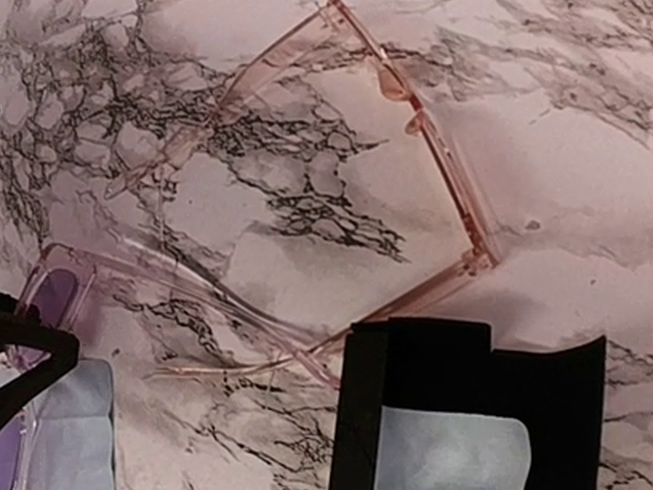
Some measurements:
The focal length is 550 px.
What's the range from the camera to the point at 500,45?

25 centimeters

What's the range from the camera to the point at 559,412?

18 centimeters

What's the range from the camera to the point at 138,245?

27 centimeters

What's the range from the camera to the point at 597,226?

21 centimeters

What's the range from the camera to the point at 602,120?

22 centimeters

